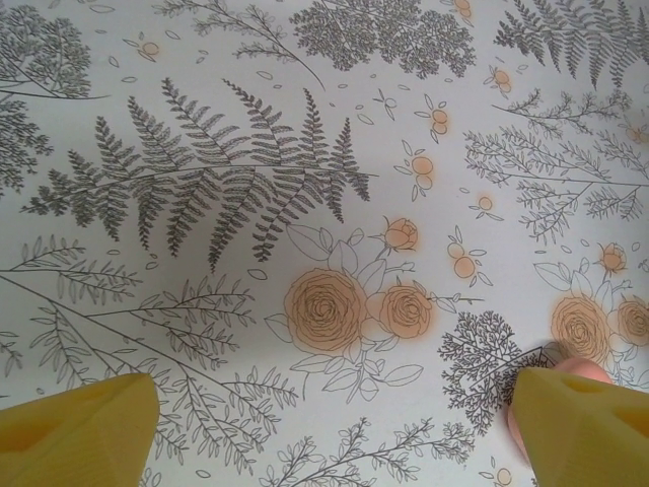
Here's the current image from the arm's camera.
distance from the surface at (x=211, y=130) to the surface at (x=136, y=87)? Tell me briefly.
Roughly 4.2 centimeters in a straight line.
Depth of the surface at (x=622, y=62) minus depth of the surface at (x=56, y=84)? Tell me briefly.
Something like 10.9 centimeters.
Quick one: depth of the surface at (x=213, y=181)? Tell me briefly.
About 19.1 centimeters from the camera.
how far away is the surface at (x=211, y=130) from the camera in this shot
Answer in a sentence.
The camera is 19.8 centimeters from the surface at (x=211, y=130).
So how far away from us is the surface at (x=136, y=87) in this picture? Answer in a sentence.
The depth is 19.5 centimeters.
